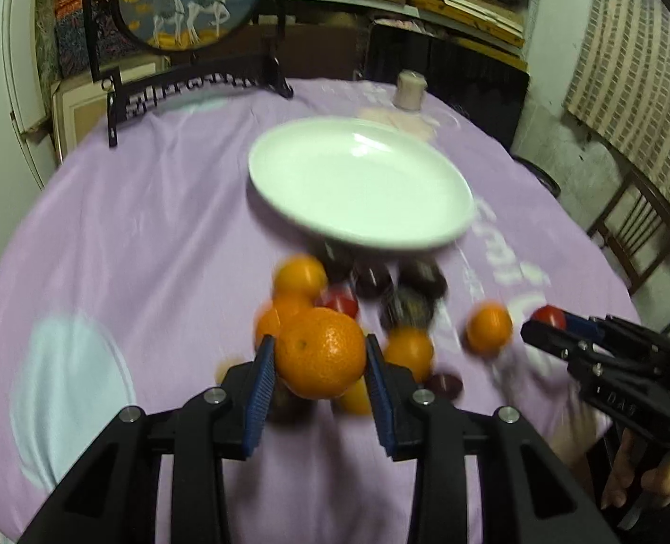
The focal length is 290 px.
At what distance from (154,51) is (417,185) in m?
0.515

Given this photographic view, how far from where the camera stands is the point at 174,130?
39.0 cm

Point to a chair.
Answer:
(639, 233)

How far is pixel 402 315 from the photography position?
0.673ft

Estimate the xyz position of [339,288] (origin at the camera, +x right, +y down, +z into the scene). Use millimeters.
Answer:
(3, 13, 232)

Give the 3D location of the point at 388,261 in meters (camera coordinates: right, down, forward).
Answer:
(0.049, -0.009, 0.261)

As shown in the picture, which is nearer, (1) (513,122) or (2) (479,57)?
(2) (479,57)

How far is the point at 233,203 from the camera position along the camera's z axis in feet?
0.908

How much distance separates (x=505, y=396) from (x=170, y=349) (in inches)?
9.95

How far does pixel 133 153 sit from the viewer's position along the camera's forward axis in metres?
0.341

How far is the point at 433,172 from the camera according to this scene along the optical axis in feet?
1.161

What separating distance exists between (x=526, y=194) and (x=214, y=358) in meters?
0.492

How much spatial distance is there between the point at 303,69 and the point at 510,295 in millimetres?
1224

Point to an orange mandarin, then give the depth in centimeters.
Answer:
[322, 352], 10.5 centimeters

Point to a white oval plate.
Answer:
(361, 183)

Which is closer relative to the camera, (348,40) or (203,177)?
(203,177)

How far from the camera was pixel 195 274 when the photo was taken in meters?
0.215

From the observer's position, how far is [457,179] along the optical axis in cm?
32.7

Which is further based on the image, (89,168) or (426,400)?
(89,168)

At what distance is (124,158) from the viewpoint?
33.2cm
